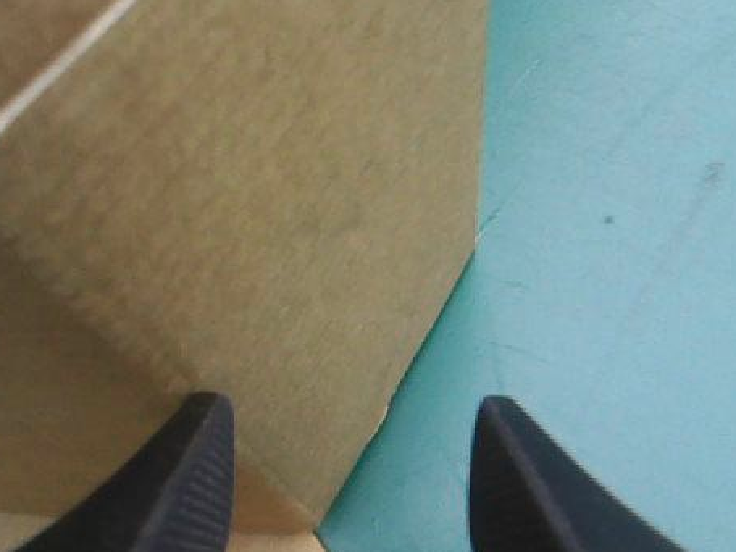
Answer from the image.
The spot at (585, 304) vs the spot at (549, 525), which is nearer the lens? The spot at (549, 525)
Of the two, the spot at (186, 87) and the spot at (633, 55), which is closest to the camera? The spot at (186, 87)
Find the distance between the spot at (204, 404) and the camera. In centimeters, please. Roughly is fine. Approximately 11 centimetres
